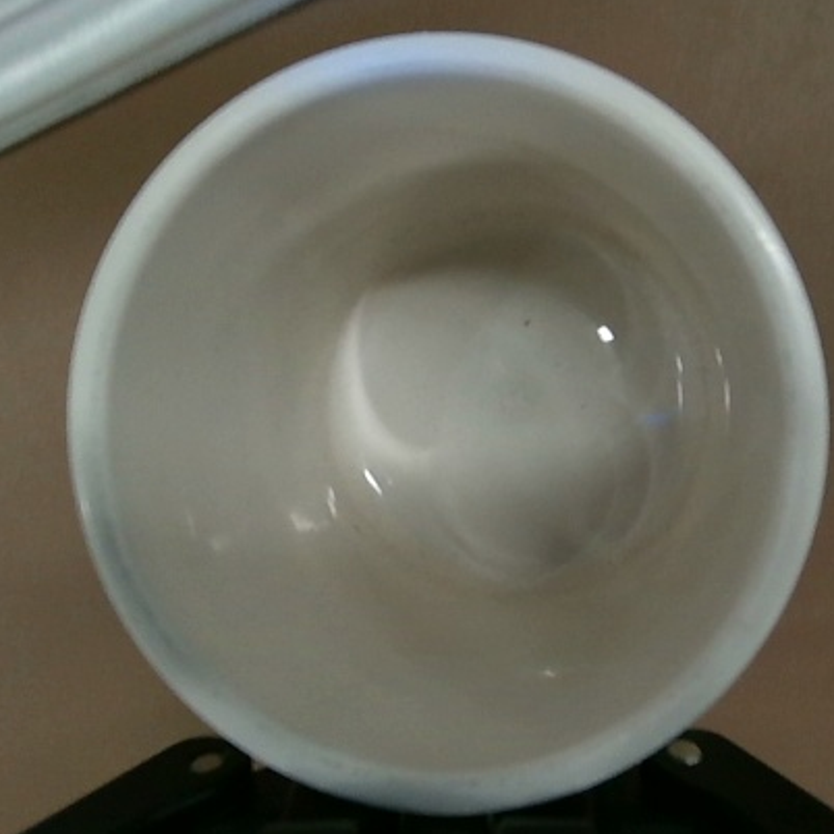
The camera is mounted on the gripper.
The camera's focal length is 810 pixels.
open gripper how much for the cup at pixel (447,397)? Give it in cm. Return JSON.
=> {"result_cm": 10.1}
